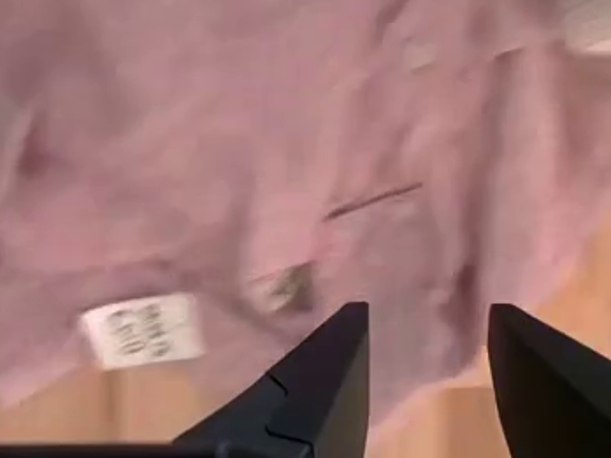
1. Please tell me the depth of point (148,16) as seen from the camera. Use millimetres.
212mm
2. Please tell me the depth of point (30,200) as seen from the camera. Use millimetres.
284mm
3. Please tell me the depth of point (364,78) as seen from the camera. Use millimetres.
246mm
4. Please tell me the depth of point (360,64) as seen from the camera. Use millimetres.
240mm
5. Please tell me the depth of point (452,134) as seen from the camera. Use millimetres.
279mm
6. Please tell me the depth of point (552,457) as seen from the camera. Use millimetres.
73mm
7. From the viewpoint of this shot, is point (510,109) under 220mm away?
nope
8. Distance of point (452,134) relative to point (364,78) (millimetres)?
61mm
